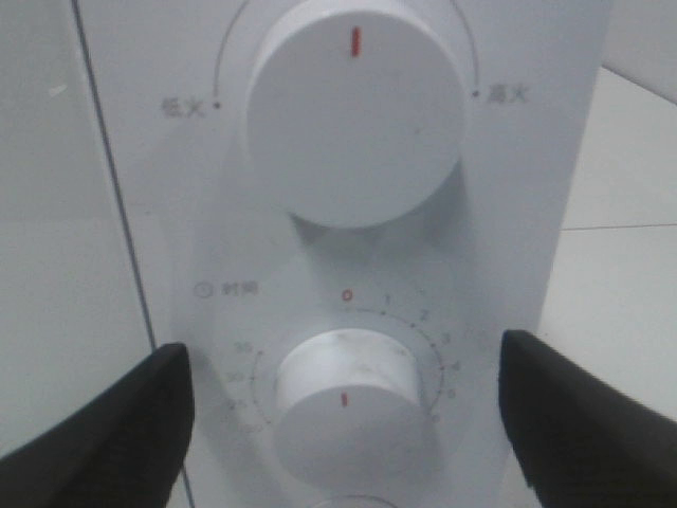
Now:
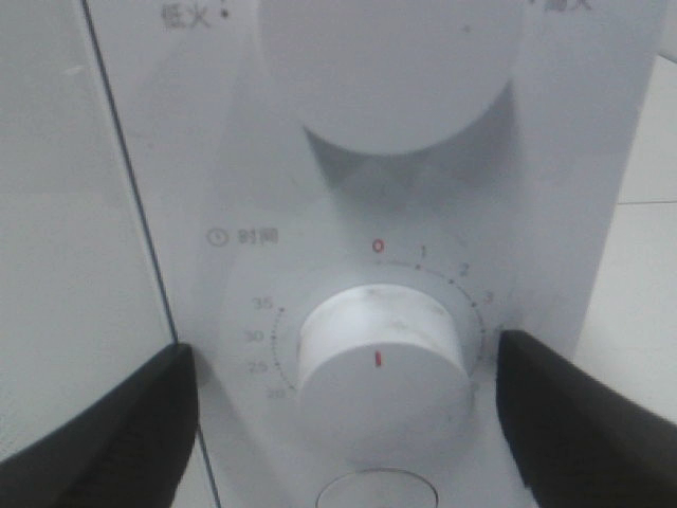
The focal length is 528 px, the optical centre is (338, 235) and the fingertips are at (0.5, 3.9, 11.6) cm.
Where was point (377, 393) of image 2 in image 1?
[344, 430]
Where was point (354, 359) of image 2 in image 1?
[323, 400]
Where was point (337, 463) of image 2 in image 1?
[312, 491]
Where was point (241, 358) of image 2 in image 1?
[224, 396]
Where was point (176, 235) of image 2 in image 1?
[166, 288]
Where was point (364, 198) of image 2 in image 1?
[335, 255]
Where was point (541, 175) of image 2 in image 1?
[489, 233]
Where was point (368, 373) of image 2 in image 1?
[336, 412]
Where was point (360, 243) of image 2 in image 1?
[331, 294]
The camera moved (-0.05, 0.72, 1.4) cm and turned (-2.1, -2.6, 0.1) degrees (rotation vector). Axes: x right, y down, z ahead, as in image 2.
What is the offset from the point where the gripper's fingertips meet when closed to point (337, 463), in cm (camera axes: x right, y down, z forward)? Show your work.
Match in image 1: (312, 491)
Lens distortion: small
Corrected for the turn = (312, 491) rotated by (2.1, 2.6, -0.1) degrees = (337, 467)
Parallax in y = 467 - 463 = 4 px, too small to triangulate
Depth: about 14.2 cm
Right of the camera = (x - centre x) * depth / focal length = (337 - 338) * 14.2 / 528 = 0.0 cm
Down from the camera = (y - centre y) * depth / focal length = (463 - 235) * 14.2 / 528 = 6.1 cm
From the fingertips = (right, down, depth) - fingertips = (0.0, 6.1, 14.2) - (0.5, 3.9, 11.6) = (-0.5, 2.2, 2.6) cm
Between the fingers? no
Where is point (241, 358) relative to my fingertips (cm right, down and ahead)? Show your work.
Match in image 1: (224, 396)
Lens distortion: small
Corrected for the turn = (224, 396) rotated by (2.1, 2.6, -0.1) degrees = (250, 374)
Parallax in y = 374 - 358 = 16 px
Pixels from centre = 374 - 235 = 139 px
Depth = (focal length * move down - pixels from centre * move ahead) / parallax = (528 * 0.72 - 139 * 1.4) / 16 = (380.16 - 194.6) / 16 = 185.56 / 16 = 11.6 cm
Right of the camera = (x - centre x) * depth / focal length = (241 - 338) * 11.6 / 528 = -2.1 cm
Down from the camera = (y - centre y) * depth / focal length = (358 - 235) * 11.6 / 528 = 2.7 cm
From the fingertips = (right, down, depth) - fingertips = (-2.1, 2.7, 11.6) - (0.5, 3.9, 11.6) = (-2.6, -1.2, 0.0) cm
Between the fingers? maybe
